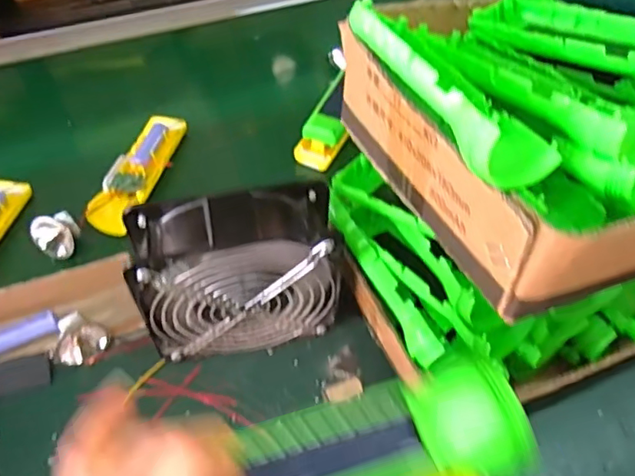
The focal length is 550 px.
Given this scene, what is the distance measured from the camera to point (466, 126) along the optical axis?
9.96 inches

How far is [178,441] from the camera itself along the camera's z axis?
0.728 ft

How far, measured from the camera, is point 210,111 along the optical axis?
0.955 metres

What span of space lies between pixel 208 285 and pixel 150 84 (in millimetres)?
629

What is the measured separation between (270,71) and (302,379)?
648mm

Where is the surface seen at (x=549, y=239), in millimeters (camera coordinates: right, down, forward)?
(104, 1, 246)

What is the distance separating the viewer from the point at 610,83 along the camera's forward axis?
1.060 ft

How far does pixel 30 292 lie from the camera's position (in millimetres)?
465

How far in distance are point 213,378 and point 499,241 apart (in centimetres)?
28.1

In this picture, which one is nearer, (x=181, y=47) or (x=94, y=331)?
(x=94, y=331)

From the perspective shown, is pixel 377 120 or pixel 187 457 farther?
pixel 377 120

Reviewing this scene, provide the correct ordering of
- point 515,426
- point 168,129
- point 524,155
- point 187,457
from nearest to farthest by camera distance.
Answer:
point 187,457, point 515,426, point 524,155, point 168,129

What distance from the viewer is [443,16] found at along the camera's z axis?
1.292 ft

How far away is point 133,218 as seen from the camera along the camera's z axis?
1.264 ft

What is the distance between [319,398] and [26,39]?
2.263 ft

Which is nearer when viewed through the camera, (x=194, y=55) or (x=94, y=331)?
(x=94, y=331)

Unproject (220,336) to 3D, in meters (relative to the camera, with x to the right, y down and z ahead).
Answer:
(-0.077, 0.079, 0.438)

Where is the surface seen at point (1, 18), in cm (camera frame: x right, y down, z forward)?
(-43.9, -30.6, 76.2)

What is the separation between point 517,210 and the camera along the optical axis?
0.817ft

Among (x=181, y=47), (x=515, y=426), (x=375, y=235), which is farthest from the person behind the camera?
(x=181, y=47)

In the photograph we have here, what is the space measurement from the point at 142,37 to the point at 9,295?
0.556 meters

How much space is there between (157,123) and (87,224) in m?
0.148

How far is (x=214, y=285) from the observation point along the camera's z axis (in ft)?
1.285
